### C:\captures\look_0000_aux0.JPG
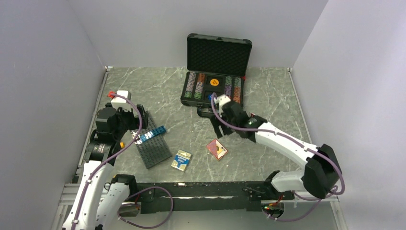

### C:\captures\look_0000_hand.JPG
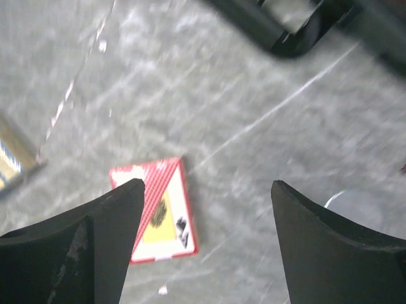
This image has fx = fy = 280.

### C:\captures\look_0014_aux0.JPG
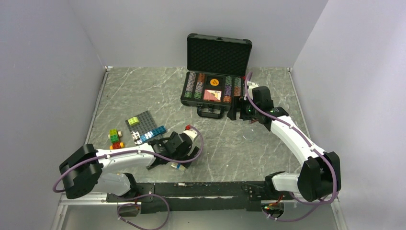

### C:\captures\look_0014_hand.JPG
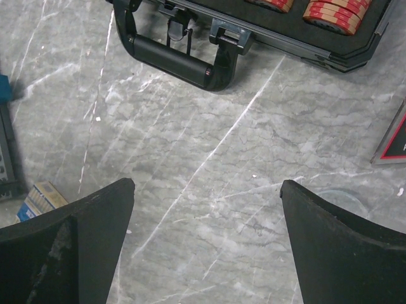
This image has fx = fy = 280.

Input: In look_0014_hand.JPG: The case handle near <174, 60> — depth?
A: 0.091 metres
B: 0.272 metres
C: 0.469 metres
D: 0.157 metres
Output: B
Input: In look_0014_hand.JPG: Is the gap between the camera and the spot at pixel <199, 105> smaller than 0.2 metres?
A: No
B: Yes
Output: A
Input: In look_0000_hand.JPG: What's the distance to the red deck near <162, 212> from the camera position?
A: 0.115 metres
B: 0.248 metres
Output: B
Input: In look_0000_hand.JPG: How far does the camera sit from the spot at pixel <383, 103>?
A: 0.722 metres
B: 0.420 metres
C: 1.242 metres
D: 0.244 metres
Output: D
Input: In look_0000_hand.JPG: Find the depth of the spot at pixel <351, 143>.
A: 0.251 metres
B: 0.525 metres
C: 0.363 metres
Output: A
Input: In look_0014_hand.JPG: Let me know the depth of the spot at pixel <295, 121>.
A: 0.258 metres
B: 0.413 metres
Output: A
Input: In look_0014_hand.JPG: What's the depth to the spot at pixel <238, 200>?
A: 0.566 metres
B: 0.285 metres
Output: B
